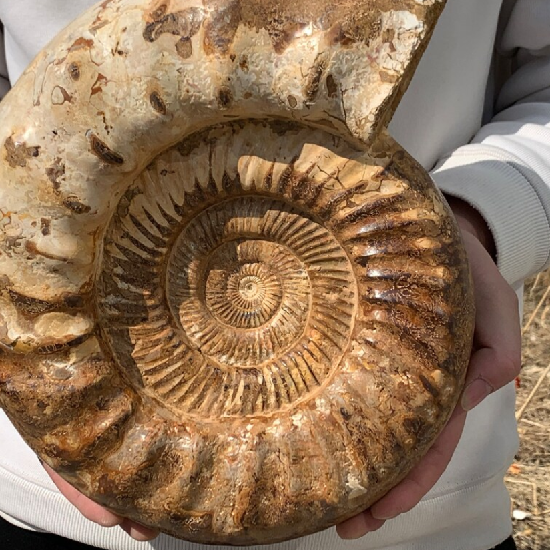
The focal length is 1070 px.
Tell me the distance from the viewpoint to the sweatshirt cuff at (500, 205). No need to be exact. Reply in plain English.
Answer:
From where the picture was taken, the sweatshirt cuff at (500, 205) is about 61 cm away.
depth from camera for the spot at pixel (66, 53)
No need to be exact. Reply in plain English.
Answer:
From where the picture was taken, the spot at pixel (66, 53) is about 51 cm away.
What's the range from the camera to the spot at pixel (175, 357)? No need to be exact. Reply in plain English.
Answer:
Seen from the camera, the spot at pixel (175, 357) lies at a depth of 55 cm.
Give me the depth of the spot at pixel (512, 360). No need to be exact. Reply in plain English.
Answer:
The spot at pixel (512, 360) lies at roughly 56 cm from the camera.
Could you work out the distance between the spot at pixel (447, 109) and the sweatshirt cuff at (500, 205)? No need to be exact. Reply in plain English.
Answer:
The distance from the spot at pixel (447, 109) to the sweatshirt cuff at (500, 205) is 8 cm.
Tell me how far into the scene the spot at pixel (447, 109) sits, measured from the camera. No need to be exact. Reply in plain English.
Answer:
The spot at pixel (447, 109) has a depth from the camera of 65 cm.
